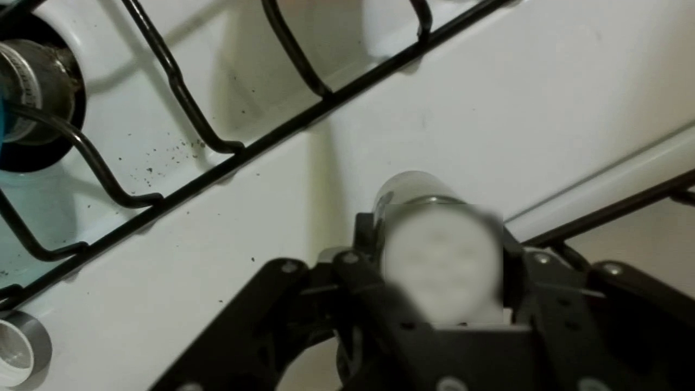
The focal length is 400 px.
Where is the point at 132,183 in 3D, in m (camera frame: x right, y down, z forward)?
(-0.138, -0.008, 0.252)

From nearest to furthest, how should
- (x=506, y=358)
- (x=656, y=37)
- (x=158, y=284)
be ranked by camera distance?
(x=506, y=358) → (x=656, y=37) → (x=158, y=284)

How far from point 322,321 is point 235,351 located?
0.037 meters

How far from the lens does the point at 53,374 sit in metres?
0.253

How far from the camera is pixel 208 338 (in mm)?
90

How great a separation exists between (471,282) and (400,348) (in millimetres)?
63

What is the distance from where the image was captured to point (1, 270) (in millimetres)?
269

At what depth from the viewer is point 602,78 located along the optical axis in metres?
0.196

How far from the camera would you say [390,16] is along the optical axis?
22.0cm

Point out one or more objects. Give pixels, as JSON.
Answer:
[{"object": "small grey ring", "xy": [32, 347]}]

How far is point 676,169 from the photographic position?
0.635 ft

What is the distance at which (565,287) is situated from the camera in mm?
104

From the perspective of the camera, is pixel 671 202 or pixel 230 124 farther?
pixel 230 124

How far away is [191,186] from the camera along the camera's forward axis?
0.735 ft

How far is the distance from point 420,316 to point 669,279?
7.11 inches

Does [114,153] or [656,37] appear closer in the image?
[656,37]

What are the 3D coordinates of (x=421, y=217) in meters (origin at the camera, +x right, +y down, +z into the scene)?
(0.024, 0.007, 0.133)

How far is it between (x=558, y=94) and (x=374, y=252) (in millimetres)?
135
